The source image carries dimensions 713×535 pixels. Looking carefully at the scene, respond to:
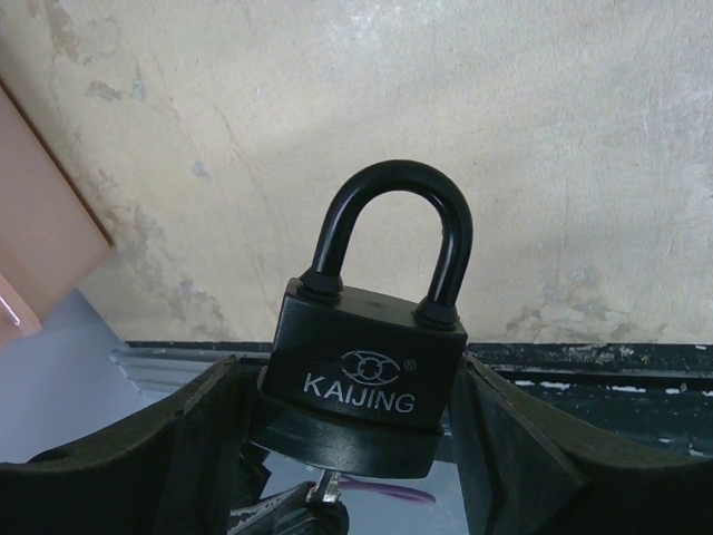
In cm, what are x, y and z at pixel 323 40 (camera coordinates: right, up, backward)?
(-1.8, 12.4, -26.5)

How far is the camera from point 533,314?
31.2 cm

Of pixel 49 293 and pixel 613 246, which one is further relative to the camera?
pixel 49 293

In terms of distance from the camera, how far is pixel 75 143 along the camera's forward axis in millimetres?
425

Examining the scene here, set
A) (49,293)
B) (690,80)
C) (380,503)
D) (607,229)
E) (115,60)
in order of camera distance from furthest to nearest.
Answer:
(380,503) > (49,293) > (115,60) > (607,229) > (690,80)

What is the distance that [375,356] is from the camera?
0.130 metres

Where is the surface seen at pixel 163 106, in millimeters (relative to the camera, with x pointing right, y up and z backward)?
(-140, 116, -350)

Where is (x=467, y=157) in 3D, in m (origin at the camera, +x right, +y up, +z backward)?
(0.061, 0.061, -0.268)

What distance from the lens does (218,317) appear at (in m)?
0.492

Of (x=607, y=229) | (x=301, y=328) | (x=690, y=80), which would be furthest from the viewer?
(x=607, y=229)

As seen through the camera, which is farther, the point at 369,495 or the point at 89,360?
the point at 89,360

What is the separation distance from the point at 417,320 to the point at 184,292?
40.9 centimetres

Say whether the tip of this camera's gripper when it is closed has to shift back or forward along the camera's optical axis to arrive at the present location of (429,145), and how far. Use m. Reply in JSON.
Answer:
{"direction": "forward", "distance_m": 0.126}

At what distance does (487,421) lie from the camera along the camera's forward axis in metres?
0.105

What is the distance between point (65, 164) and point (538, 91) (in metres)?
0.422

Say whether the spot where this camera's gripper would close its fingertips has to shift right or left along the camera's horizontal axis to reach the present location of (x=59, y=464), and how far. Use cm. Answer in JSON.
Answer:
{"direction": "left", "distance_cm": 3.7}

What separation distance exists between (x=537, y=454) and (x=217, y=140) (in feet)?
1.051

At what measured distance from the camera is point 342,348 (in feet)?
0.424

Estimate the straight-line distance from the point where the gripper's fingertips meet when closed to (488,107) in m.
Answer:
0.163

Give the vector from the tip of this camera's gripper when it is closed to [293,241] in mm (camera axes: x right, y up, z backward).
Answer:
(-46, 48, -226)

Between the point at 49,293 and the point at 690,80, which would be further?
the point at 49,293

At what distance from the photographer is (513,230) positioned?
282 millimetres

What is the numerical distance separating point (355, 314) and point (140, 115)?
316 mm

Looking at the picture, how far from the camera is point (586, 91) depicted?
0.222 metres

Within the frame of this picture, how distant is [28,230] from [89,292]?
0.197 m

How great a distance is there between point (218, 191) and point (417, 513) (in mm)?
396

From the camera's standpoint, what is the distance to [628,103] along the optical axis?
0.217 metres
